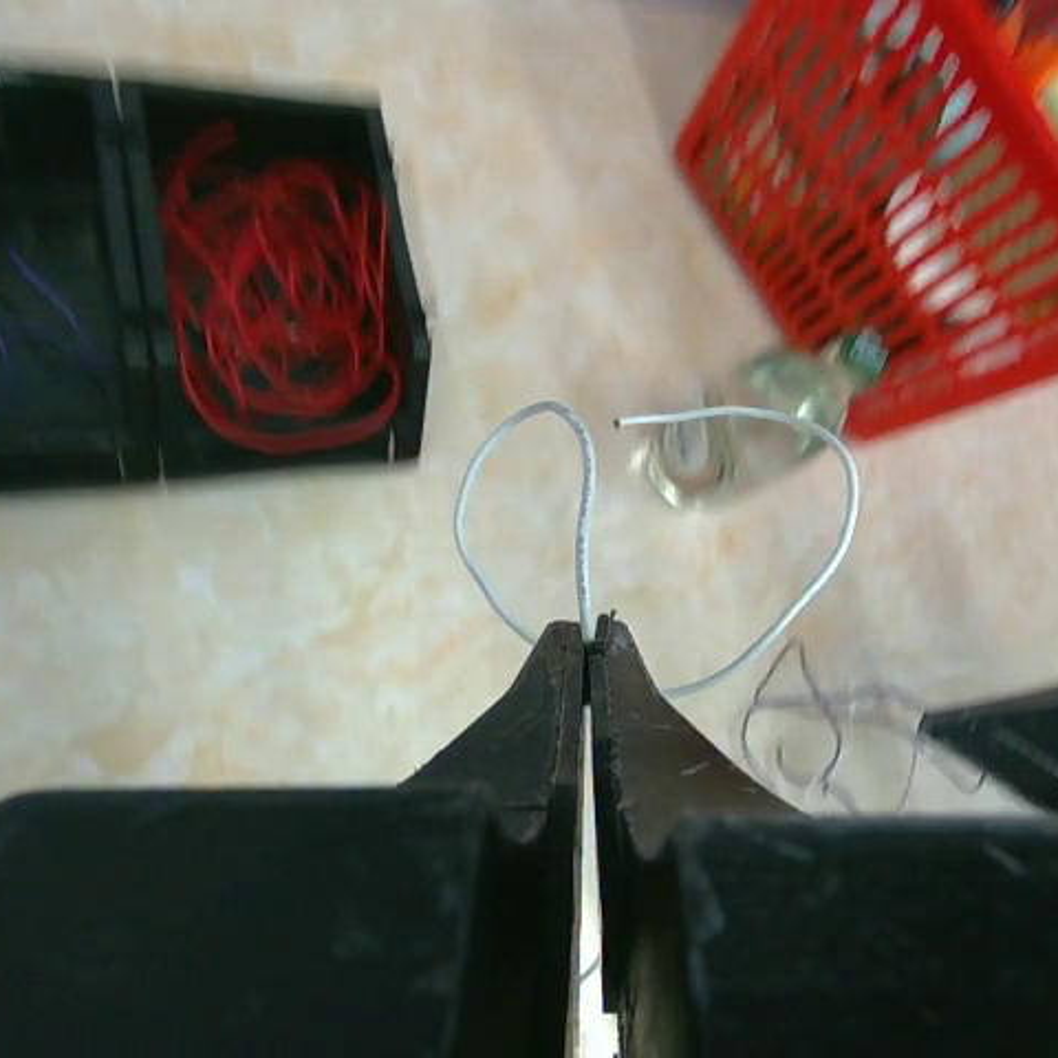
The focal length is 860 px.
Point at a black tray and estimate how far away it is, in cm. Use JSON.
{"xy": [344, 133], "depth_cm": 43.6}
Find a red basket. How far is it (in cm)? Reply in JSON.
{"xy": [873, 159], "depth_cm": 48.0}
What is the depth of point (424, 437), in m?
0.479
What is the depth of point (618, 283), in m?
0.568
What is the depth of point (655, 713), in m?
0.101
